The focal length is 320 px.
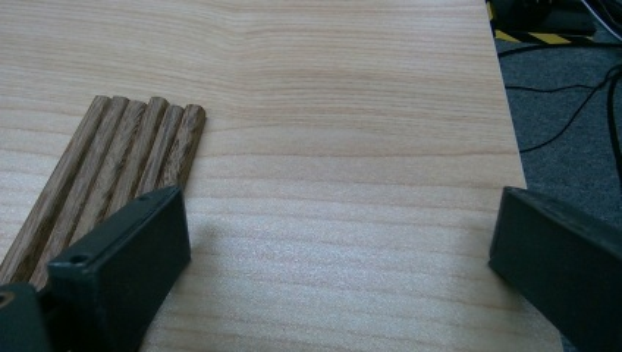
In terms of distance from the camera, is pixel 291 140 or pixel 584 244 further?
pixel 291 140

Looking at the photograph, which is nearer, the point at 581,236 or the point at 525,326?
the point at 581,236

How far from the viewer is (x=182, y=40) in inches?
5.52

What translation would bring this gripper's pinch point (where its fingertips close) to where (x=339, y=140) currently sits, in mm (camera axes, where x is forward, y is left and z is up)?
(3, -2, 19)

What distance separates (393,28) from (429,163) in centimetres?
7.0

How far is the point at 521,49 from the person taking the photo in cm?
99.5

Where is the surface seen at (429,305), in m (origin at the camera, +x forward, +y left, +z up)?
(0.090, -0.034, -0.037)

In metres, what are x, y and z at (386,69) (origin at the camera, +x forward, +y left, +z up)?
(0.131, -0.032, 0.044)

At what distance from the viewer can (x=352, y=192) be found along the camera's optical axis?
4.17 inches

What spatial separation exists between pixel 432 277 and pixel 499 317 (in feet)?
0.066

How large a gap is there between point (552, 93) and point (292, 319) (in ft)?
3.681

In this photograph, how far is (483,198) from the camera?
0.105 metres

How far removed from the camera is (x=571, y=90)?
91.8cm

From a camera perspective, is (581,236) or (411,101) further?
(411,101)

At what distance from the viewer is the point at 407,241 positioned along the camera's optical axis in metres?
0.099

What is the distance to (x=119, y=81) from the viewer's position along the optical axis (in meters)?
0.129

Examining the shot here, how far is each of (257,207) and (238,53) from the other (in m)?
0.072

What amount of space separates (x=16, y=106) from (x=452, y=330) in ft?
0.567

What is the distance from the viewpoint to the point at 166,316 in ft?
0.292

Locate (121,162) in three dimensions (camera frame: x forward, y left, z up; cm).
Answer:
(10.5, 6.3, 0.5)

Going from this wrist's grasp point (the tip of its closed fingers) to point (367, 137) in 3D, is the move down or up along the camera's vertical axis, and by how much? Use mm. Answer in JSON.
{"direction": "up", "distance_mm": 21}

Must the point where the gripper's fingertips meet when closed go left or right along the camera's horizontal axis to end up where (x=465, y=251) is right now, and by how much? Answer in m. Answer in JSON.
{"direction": "right", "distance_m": 0.039}

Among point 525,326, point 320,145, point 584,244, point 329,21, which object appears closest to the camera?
point 584,244

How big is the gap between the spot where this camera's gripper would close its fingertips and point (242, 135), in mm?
40

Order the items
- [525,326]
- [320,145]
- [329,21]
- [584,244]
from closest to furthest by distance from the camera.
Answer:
[584,244] < [525,326] < [320,145] < [329,21]

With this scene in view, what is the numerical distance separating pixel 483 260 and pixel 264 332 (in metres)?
0.067

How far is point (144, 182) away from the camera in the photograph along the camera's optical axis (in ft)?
0.332
